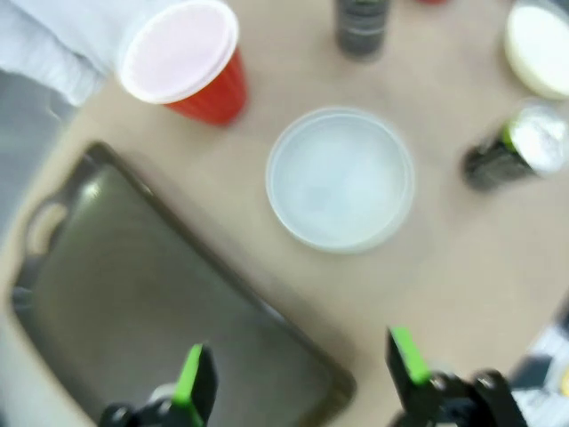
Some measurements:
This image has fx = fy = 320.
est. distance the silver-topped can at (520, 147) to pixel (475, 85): 15 cm.
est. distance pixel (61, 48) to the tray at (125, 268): 31 cm.
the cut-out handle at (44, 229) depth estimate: 33 cm.
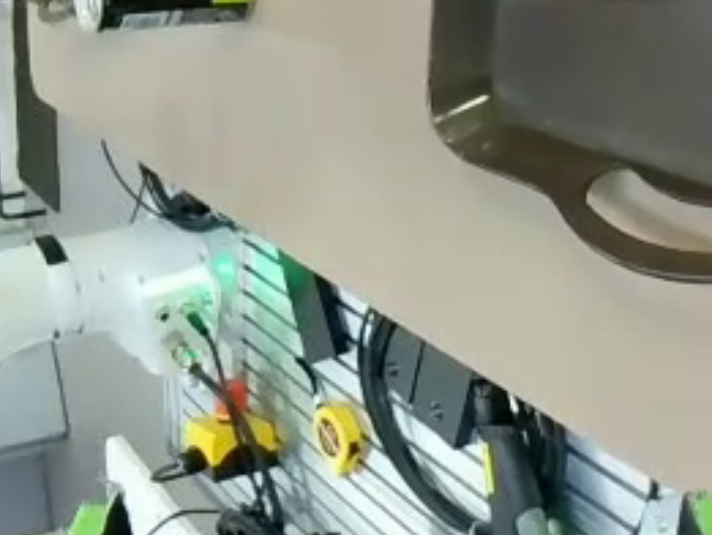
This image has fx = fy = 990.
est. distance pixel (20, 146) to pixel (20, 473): 181 cm.
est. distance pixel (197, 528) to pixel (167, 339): 27 cm.
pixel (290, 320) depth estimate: 101 cm.
